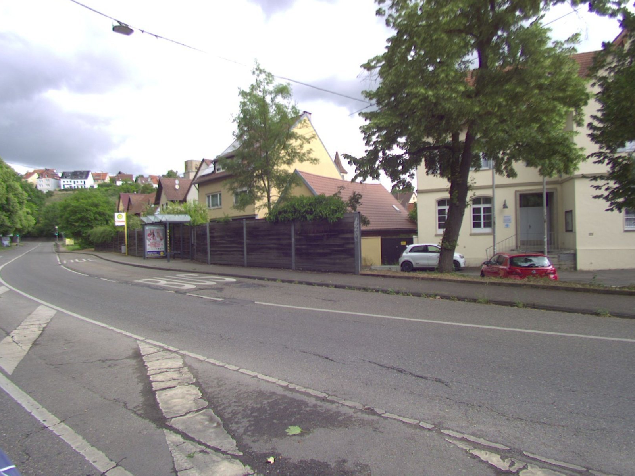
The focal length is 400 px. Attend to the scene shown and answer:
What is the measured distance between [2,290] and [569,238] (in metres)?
25.4

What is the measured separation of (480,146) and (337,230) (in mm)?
5100

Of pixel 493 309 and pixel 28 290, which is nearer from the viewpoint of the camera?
pixel 493 309

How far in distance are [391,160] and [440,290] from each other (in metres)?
6.75

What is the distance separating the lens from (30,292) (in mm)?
11526

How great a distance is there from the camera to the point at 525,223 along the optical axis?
2436 cm

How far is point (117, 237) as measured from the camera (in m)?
36.7

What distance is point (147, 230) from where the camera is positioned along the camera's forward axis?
83.1 feet

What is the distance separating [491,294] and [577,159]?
6.94 m

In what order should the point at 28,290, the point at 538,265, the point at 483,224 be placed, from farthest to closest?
the point at 483,224
the point at 538,265
the point at 28,290

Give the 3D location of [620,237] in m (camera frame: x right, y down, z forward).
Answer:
(14.49, -0.05, 20.11)

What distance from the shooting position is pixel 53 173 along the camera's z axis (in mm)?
33631

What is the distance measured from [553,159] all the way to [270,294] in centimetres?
1074

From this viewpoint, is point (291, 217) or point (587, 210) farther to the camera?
point (587, 210)

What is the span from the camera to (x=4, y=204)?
51.3 meters

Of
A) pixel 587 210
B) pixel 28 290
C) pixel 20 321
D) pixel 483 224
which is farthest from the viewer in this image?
pixel 483 224

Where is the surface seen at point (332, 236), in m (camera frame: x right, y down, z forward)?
(0.53, -0.05, 14.05)

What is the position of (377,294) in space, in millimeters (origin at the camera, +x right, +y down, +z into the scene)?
(1519, 1408, 10247)

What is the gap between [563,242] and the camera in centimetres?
2298

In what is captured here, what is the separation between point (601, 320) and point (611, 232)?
16.3m

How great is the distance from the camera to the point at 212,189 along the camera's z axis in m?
36.9

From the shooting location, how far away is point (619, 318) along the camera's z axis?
23.3 ft

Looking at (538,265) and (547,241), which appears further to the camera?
(547,241)
